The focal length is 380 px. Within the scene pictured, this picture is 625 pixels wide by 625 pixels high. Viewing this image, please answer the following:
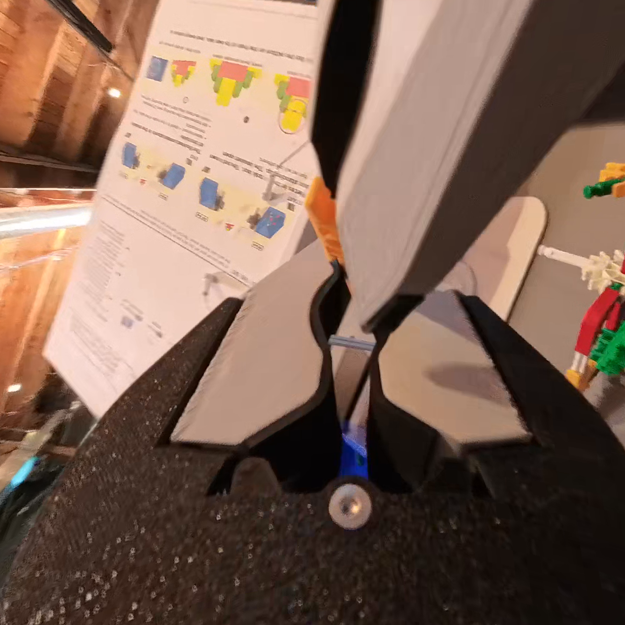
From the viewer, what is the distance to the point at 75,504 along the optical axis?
64mm

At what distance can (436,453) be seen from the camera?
68 millimetres

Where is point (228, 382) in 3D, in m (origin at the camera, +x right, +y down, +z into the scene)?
(-0.016, 0.013, 0.078)

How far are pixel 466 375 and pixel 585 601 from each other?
0.119 feet

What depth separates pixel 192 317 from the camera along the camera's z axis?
358 mm

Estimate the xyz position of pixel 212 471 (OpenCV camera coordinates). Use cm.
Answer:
(-1.5, 2.4, 6.5)

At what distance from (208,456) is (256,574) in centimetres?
2.1

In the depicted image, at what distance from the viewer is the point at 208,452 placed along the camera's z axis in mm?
68

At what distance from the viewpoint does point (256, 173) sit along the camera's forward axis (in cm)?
31.8

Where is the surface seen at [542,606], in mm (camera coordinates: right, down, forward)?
(26, 33, 44)

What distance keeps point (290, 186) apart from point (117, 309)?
0.766 ft

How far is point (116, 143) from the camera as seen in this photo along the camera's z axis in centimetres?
42.3

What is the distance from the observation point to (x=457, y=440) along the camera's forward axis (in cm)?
6.4

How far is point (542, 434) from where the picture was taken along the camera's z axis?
63mm

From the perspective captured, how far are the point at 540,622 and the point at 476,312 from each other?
57 mm

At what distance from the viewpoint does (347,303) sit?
11.3 centimetres

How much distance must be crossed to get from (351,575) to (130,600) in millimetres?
25

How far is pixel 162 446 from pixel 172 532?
0.055ft
